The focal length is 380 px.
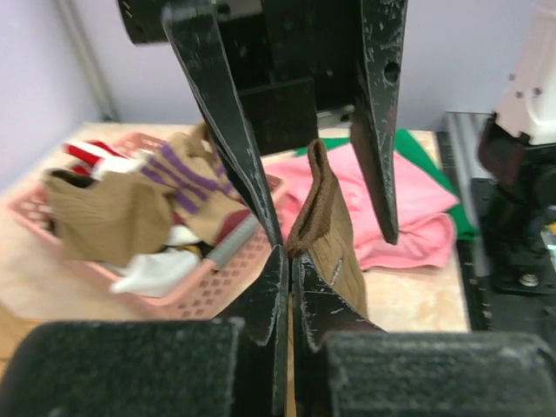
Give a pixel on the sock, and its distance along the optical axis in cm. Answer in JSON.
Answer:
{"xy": [333, 230], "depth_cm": 16.4}

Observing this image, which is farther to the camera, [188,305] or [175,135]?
[175,135]

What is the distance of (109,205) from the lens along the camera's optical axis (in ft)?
1.240

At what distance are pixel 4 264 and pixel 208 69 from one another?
19.58 inches

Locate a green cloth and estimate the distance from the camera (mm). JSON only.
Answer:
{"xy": [407, 148], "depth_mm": 567}

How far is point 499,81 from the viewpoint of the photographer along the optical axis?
637 mm

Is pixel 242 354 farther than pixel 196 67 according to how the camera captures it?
No

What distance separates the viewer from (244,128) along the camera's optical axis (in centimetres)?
17.0

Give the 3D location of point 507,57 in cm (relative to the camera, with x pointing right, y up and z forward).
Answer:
(38.6, 25.4, 61.2)

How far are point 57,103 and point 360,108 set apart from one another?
0.754 metres

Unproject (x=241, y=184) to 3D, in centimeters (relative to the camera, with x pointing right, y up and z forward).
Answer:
(-1.8, 1.2, 19.1)

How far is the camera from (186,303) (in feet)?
1.166

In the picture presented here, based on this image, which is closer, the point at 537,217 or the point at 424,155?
the point at 537,217

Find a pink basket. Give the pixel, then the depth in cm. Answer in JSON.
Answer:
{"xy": [178, 295], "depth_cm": 33.3}

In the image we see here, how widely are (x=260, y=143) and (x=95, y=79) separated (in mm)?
744

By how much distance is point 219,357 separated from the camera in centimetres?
3.3

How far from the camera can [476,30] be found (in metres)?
0.597

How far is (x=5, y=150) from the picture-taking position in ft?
2.131

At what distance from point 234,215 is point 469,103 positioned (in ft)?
1.669

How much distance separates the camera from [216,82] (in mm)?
162
